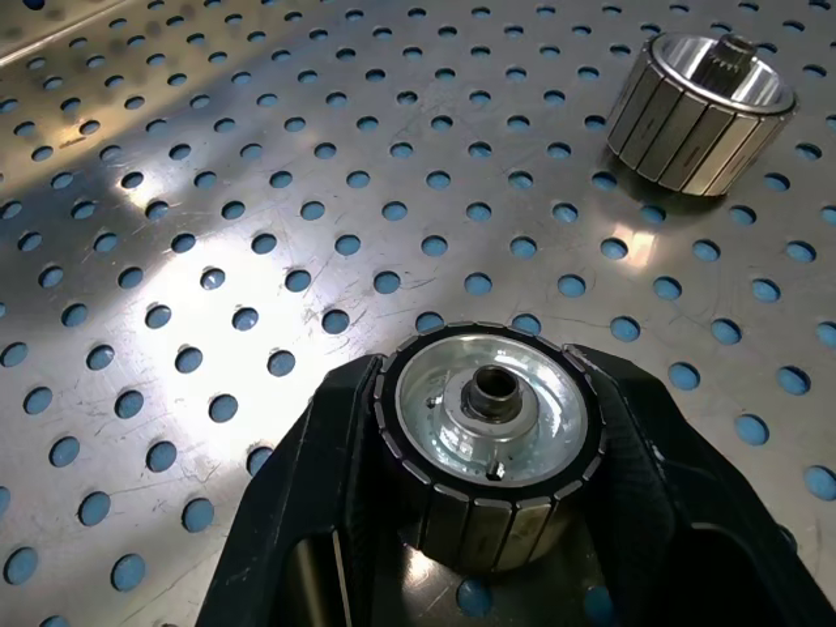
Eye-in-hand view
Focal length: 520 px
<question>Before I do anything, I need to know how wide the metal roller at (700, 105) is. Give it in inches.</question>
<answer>1.4 in</answer>
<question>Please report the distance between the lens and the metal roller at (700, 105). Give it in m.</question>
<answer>0.112 m</answer>
